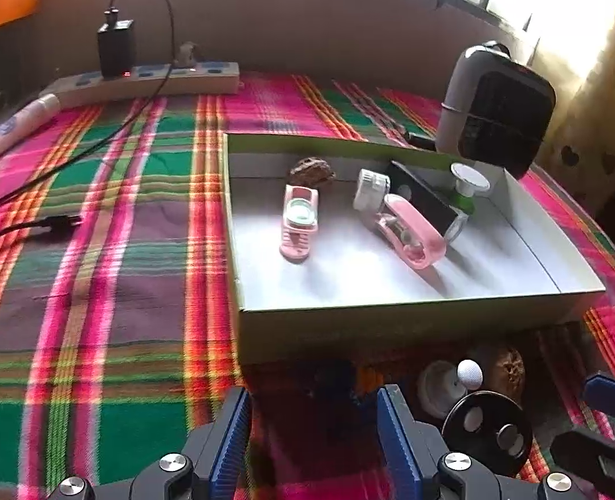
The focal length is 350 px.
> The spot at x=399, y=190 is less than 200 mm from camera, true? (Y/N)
N
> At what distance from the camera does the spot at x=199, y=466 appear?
70 mm
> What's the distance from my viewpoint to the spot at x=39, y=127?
284 mm
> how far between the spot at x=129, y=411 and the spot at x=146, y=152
208 mm
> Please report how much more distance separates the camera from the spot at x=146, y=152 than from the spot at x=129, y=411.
141 mm
